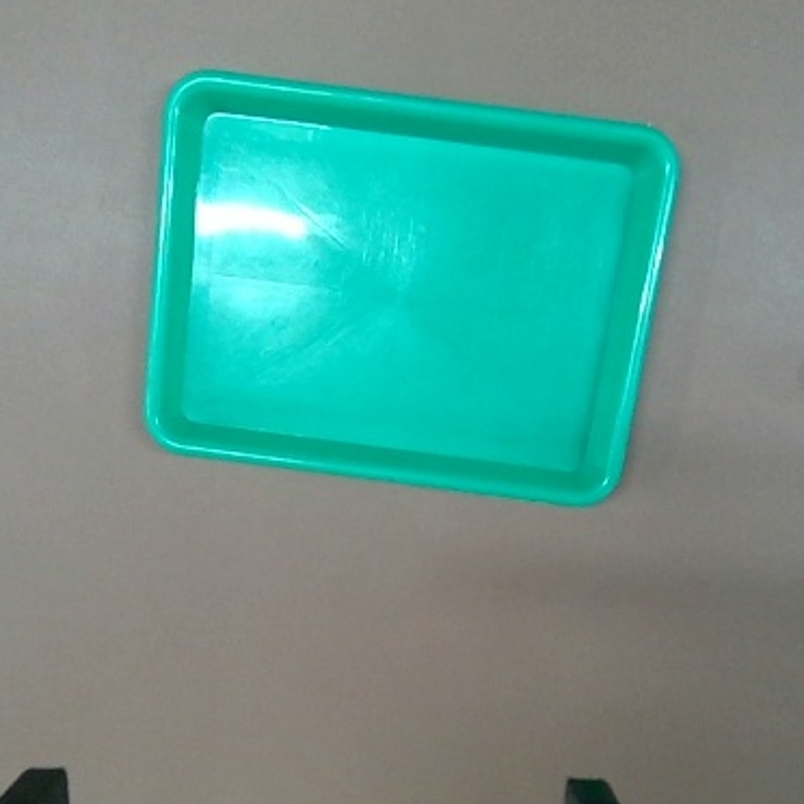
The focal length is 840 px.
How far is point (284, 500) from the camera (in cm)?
62.5
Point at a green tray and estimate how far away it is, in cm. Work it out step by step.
Location: (403, 290)
Edge pixels: (158, 257), (649, 320)
Size in the image = sqrt((649 - 158)**2 + (320 - 257)**2) = 495 px
Physical size ~ 33.3 cm
Distance = focal length * physical size / size in the image = 840 * 33.3 / 495 = 56.5 cm
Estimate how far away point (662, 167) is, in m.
0.539
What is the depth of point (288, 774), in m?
0.678
